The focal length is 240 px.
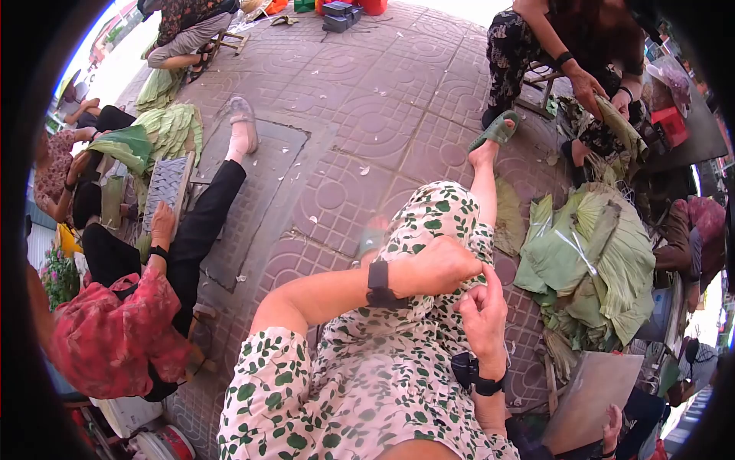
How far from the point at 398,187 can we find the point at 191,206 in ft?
2.794

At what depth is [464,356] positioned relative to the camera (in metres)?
0.330

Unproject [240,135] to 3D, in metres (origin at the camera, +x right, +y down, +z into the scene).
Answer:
(-0.512, -0.373, 0.660)

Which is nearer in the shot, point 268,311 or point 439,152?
point 268,311

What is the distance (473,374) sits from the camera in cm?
31.5

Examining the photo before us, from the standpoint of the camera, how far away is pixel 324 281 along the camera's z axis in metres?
0.304

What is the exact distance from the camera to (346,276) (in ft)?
1.026

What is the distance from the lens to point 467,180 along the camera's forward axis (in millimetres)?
777

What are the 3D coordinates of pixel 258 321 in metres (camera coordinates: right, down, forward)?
(-0.157, 0.100, 0.252)

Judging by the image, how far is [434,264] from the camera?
317 millimetres

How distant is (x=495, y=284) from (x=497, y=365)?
120mm

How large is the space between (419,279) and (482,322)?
4.18 inches

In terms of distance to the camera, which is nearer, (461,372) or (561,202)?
(461,372)

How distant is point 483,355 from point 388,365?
0.443 feet

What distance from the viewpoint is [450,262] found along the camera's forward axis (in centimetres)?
31.2

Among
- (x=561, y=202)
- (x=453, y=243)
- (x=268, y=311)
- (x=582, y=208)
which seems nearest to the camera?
(x=268, y=311)

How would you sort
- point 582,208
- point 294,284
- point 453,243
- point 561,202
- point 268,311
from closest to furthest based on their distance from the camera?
1. point 268,311
2. point 294,284
3. point 453,243
4. point 582,208
5. point 561,202

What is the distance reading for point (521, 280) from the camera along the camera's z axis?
0.722 meters

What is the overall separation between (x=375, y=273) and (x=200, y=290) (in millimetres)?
783

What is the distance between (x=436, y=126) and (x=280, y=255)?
2.387 ft

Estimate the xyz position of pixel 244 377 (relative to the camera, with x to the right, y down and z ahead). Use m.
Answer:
(-0.129, 0.124, 0.161)

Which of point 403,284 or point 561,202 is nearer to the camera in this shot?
point 403,284

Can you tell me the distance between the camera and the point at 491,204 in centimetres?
62.7
